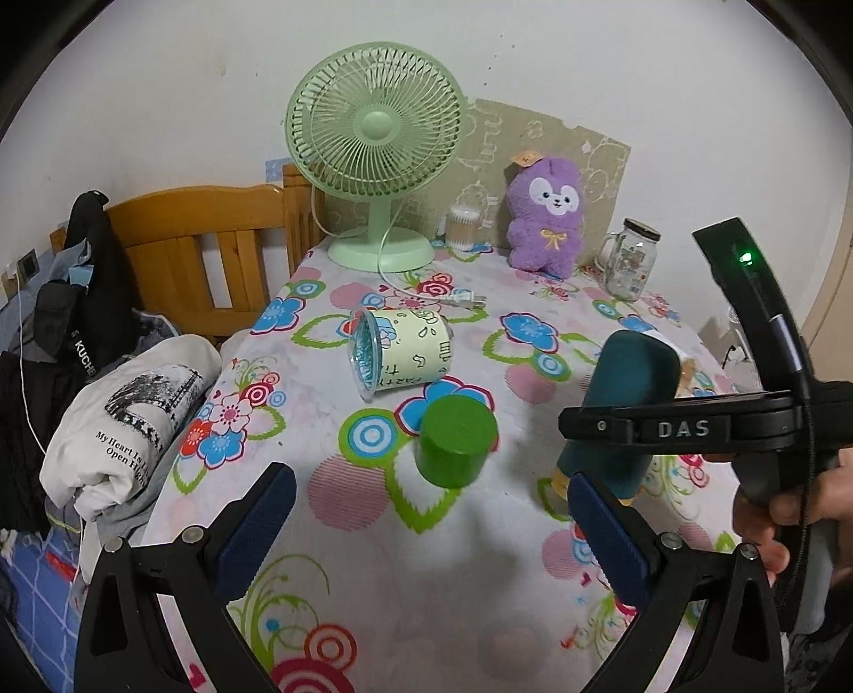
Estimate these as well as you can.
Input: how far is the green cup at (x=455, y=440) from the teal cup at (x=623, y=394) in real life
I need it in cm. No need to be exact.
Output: 11
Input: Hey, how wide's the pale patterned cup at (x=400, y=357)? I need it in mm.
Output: 63
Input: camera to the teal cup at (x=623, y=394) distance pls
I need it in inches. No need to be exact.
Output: 7
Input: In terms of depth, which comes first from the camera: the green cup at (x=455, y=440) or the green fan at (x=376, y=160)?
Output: green cup
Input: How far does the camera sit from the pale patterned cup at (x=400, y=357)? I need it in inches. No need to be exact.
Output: 10
